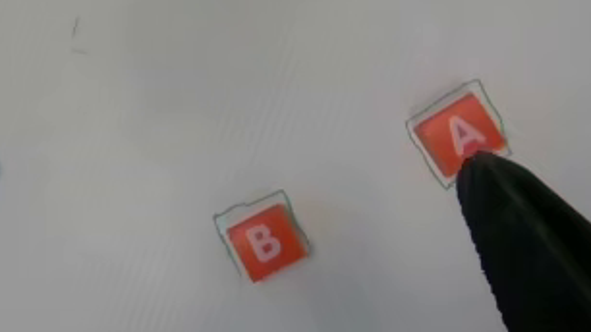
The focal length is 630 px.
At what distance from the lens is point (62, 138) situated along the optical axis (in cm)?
32.8

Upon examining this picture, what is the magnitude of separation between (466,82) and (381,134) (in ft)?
0.160

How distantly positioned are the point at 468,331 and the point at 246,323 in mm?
109

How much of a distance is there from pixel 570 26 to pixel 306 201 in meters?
0.155

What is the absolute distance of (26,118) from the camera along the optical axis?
32.8 centimetres

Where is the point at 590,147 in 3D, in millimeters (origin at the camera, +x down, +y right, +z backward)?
(-8, 139, -336)

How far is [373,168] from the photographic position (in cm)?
33.1

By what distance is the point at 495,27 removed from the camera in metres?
0.340

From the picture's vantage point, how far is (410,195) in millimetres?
331

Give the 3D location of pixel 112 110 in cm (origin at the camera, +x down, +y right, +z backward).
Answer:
(-3.0, -9.9, -33.0)

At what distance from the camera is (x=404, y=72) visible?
13.25 inches

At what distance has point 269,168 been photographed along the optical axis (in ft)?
1.082

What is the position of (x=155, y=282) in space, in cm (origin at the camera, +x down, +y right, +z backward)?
(6.2, -7.4, -32.2)

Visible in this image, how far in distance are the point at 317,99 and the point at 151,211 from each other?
0.105 m

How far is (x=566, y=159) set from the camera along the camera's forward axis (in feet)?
1.099

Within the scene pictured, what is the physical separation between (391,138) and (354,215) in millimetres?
43

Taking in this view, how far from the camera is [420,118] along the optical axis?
13.14 inches

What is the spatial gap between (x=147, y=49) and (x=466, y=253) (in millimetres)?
195
